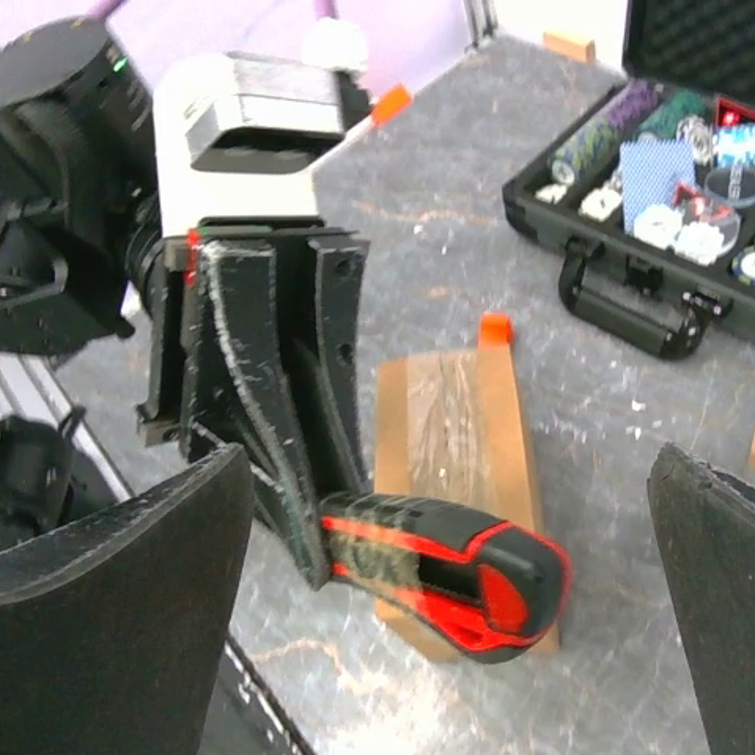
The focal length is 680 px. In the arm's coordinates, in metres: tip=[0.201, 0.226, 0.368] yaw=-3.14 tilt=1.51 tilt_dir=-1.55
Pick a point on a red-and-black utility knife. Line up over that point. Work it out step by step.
Red-and-black utility knife: pixel (450, 562)
Going straight down, the gripper lands at: (480, 518)
Error right in the image ≈ -0.009 m
Error up in the image ≈ -0.009 m
Image right, in the arm's axes = (cos(yaw), sin(yaw)) = (cos(-3.14), sin(-3.14)) = (-1.000, -0.002)
Image up, in the arm's axes = (-sin(yaw), cos(yaw)) = (0.002, -1.000)
Move = error right · image right + error up · image up = -0.009 · (-1.000, -0.002) + (-0.009) · (0.002, -1.000) = (0.009, 0.009) m
Goal = tip + move = (0.201, 0.226) + (0.009, 0.009) = (0.210, 0.235) m
Length of the move = √(0.009² + 0.009²) = 0.013 m
Already lined up (within 0.02 m)? 0.013 < 0.02, so yes
